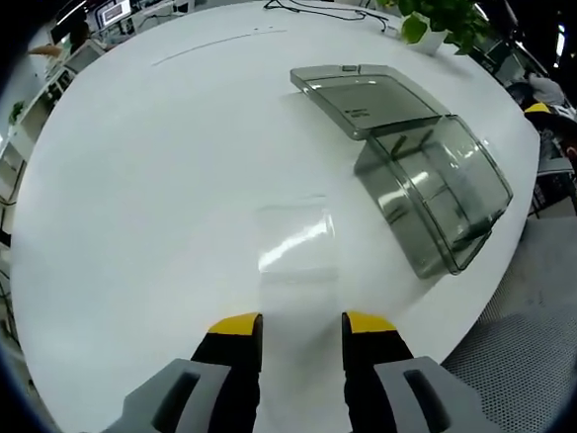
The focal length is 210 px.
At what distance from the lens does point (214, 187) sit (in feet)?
0.518

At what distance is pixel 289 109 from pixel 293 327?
0.200 metres

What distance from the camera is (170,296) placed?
0.124 metres

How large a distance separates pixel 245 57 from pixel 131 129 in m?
0.196

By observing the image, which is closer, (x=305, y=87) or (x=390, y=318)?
(x=390, y=318)

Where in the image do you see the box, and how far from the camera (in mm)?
(434, 189), 172 mm

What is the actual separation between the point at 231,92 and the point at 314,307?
0.778ft

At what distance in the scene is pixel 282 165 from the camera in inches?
6.64

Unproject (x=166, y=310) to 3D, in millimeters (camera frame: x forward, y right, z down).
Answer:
(119, -88, 66)

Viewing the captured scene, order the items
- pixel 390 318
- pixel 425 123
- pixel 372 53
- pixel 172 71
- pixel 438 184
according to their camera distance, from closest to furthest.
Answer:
pixel 390 318 → pixel 425 123 → pixel 438 184 → pixel 172 71 → pixel 372 53

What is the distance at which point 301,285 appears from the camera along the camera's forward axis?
0.438 feet

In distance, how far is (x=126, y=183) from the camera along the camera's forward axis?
15.6 centimetres

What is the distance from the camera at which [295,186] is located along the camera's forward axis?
0.531ft

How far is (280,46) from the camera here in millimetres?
271

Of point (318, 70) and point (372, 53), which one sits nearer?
point (318, 70)

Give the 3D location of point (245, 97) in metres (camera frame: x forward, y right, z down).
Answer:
(0.204, -0.050, -0.134)

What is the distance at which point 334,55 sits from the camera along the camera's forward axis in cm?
26.8

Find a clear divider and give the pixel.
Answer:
(295,238)

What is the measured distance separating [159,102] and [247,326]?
276 mm
